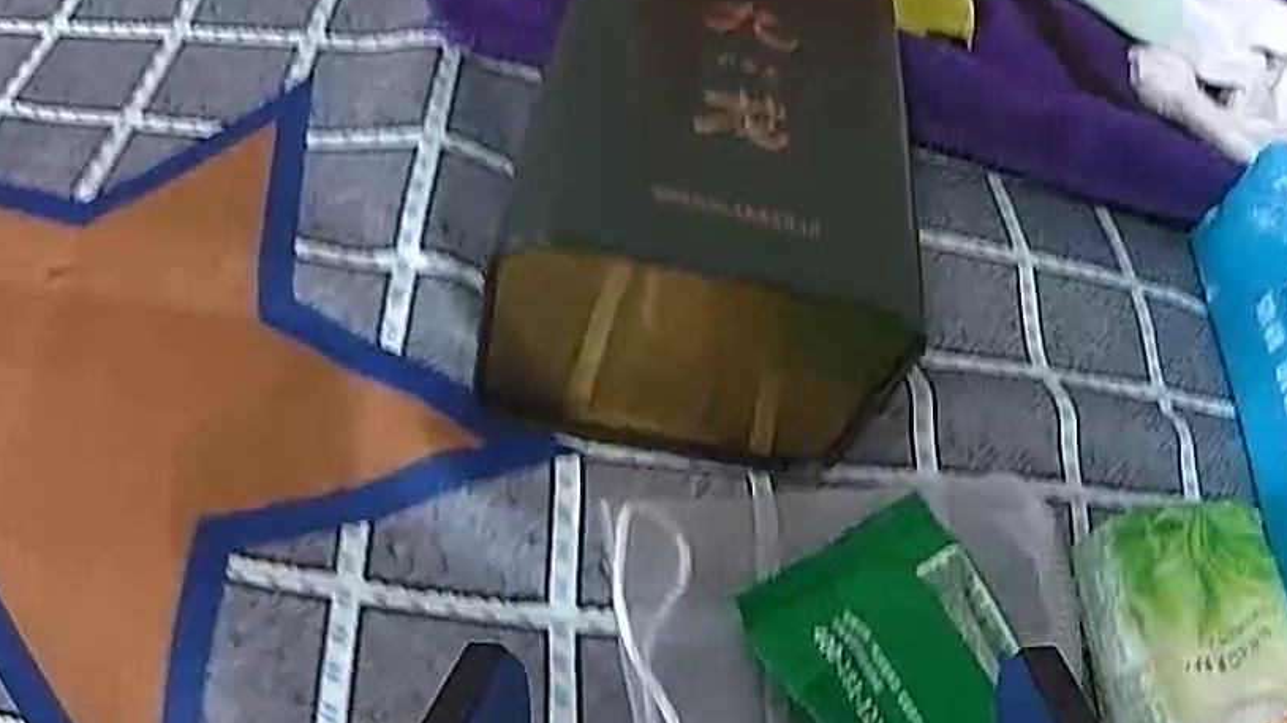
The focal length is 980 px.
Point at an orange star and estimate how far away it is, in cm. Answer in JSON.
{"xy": [100, 396], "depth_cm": 17.2}
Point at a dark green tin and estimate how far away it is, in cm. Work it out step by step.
Position in the image: (717, 206)
Opposite edges: (525, 141), (916, 240)
Size in the image = sqrt((916 - 525)**2 + (240 - 141)**2) = 403 px
Real size ~ 7.5 cm
Depth = focal length * real size / size in the image = 980 * 7.5 / 403 = 18.2 cm
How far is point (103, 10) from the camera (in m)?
0.22
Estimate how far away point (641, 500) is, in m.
0.20
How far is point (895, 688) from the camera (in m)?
0.19
